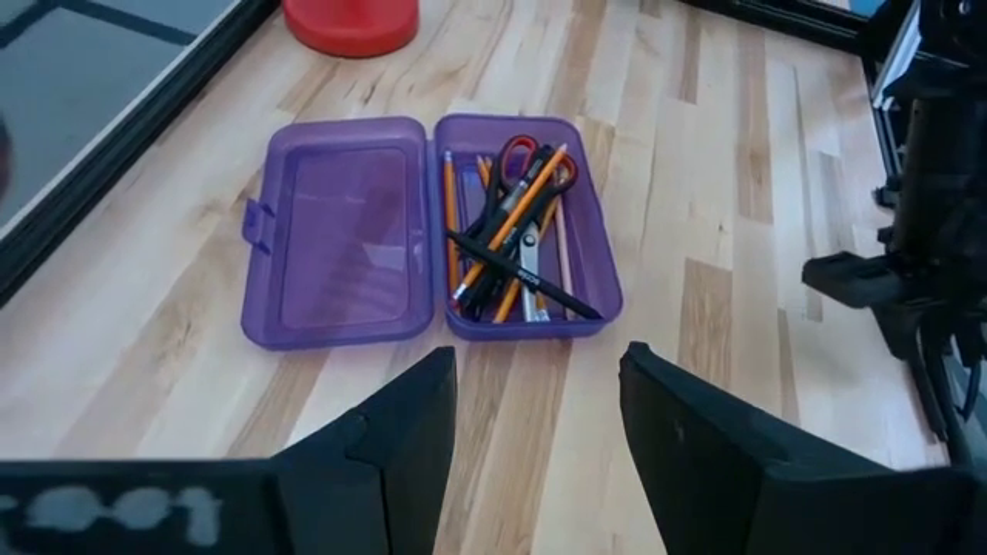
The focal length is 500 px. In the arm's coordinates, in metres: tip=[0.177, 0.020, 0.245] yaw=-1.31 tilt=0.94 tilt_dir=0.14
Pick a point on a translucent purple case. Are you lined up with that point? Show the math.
Translucent purple case: at (344, 216)
Going straight down, the gripper lands at: (446, 528)
Error right in the picture ≈ -0.103 m
Error up in the picture ≈ 0.239 m
Picture right, in the arm's axes = (cos(yaw), sin(yaw)) = (cos(-1.31), sin(-1.31)) = (0.258, -0.966)
Picture up, in the arm's axes = (-sin(yaw), cos(yaw)) = (0.966, 0.258)
Move = error right × picture right + error up × picture up = -0.103 × (0.258, -0.966) + 0.239 × (0.966, 0.258) = (0.204, 0.161) m
New position = tip + move = (0.177, 0.020) + (0.204, 0.161) = (0.381, 0.181) m
Length of the move = √(0.204² + 0.161²) = 0.260 m
Lined up (within 0.02 m)? 0.260 ≥ 0.02, so no
